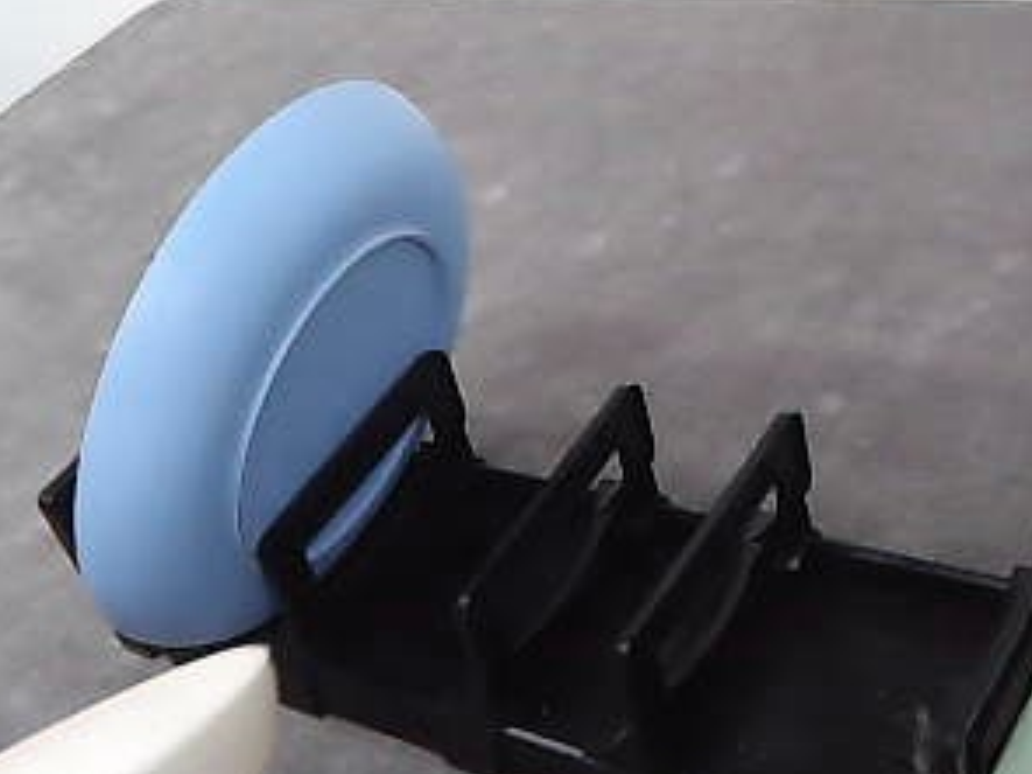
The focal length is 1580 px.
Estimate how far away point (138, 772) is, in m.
0.336
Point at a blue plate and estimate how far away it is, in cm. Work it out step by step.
Pixel: (278, 355)
Opposite edges: (99, 606), (425, 117)
Size in the image = √((425 − 99)² + (606 − 117)²) = 588 px
True size ≈ 18.4 cm
Depth = focal length × true size / size in the image = 1580 × 18.4 / 588 = 49.4 cm
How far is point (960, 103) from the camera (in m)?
0.703
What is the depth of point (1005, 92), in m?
0.696
